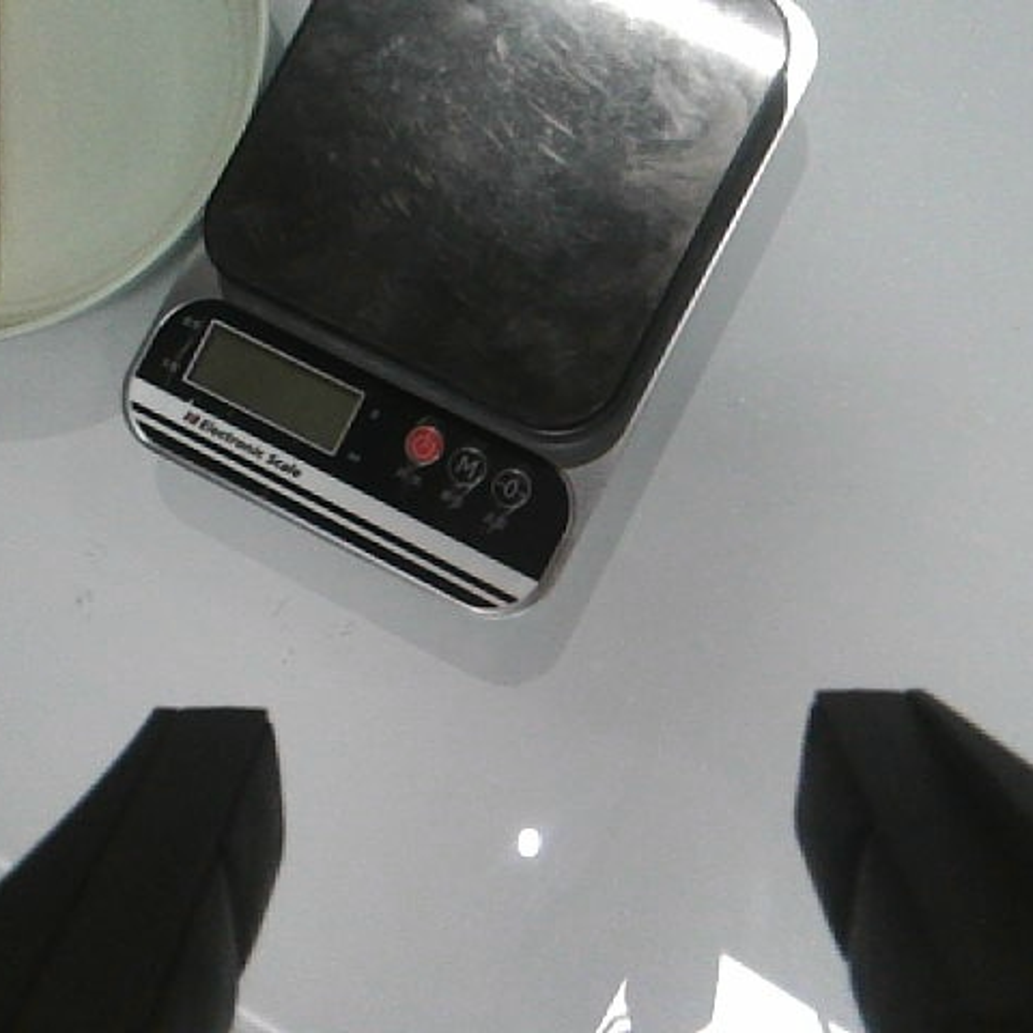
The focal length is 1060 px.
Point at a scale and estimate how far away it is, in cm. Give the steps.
Position in the image: (474, 205)
Edge pixels: (253, 114), (676, 331)
Apparent span = sqrt((676 - 253)^2 + (331 - 114)^2) = 475 px
Physical span: about 14.2 cm
Distance from the camera = focal length * physical span / apparent span = 1060 * 14.2 / 475 = 31.7 cm
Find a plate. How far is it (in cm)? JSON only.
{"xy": [125, 97], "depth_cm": 36.1}
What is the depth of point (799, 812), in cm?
11.5
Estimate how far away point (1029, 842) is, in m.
0.087
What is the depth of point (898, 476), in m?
0.319
